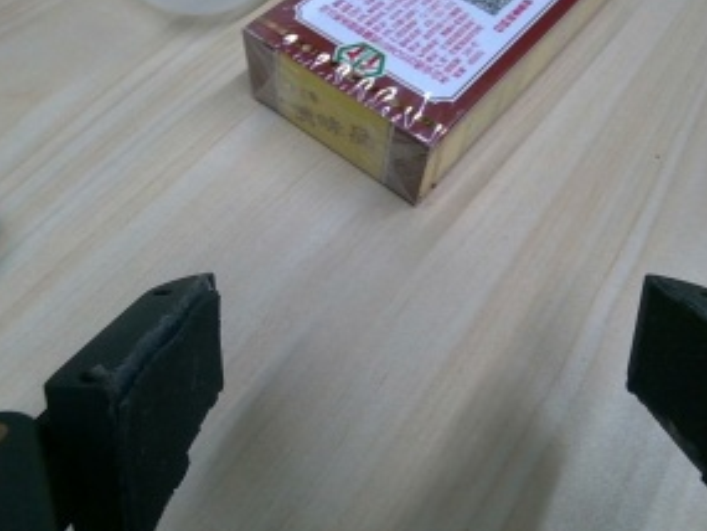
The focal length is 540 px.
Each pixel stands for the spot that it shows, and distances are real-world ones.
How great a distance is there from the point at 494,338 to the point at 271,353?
0.172 ft

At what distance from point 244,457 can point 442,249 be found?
0.068m

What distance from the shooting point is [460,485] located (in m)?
0.111

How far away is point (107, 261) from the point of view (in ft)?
0.437

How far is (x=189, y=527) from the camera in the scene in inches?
4.20

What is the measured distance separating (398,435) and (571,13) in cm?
12.7

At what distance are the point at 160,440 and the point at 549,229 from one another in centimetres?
11.0

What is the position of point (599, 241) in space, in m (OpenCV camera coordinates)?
(0.065, -0.006, 0.140)

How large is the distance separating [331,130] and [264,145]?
2.0 centimetres

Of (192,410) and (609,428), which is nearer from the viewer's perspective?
(192,410)

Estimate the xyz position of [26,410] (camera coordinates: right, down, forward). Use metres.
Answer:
(-0.069, 0.031, 0.115)

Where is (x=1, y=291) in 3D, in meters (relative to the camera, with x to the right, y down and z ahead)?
(-0.082, 0.006, 0.129)

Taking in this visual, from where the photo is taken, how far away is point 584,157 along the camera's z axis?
6.04 inches

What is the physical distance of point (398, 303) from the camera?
13.0 cm

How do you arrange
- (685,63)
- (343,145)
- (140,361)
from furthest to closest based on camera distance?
(685,63), (343,145), (140,361)

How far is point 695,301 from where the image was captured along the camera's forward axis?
7.8cm

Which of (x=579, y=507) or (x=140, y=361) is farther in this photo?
(x=579, y=507)

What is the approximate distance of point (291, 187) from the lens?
145 mm

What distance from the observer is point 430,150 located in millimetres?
125

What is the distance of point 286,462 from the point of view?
113 mm

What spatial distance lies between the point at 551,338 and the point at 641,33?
0.399 feet

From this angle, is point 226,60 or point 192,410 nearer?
point 192,410

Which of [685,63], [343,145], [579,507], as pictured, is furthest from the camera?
[685,63]
